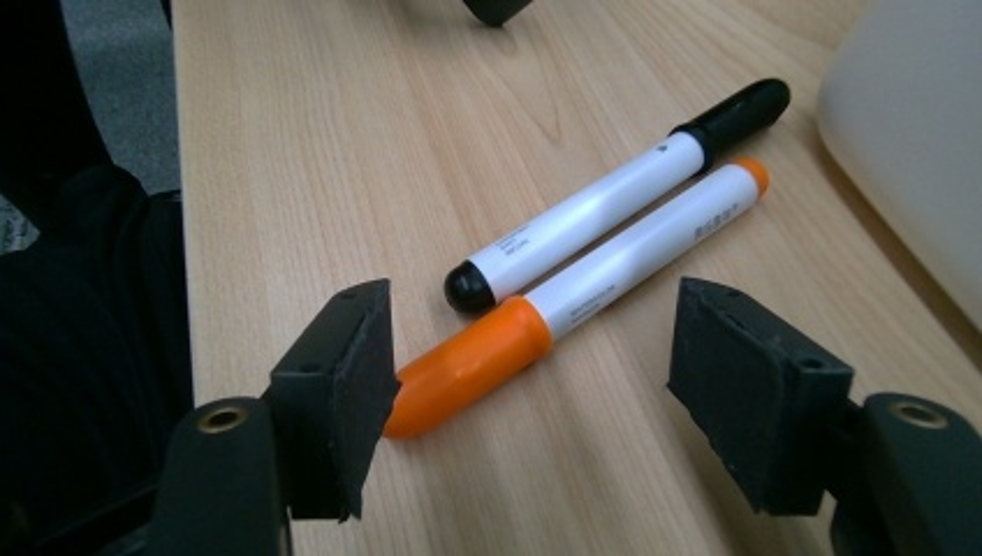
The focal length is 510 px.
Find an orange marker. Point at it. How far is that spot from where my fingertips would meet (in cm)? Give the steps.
Where the fingertips would meet: at (530, 307), depth ≈ 11.2 cm
Orange marker: at (452, 376), depth ≈ 11.8 cm
Forward = object depth - fingertip depth = 11.8 - 11.2 = 0.6 cm
Right of the fingertips ≈ -1.8 cm
Down from the fingertips ≈ 1.6 cm
Total distance = √(forward² + right² + down²) = √(0.6² + (-1.8)² + 1.6²) = 2.5 cm
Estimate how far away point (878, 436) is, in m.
0.060
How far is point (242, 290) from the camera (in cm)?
14.5
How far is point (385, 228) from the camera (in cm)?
15.6
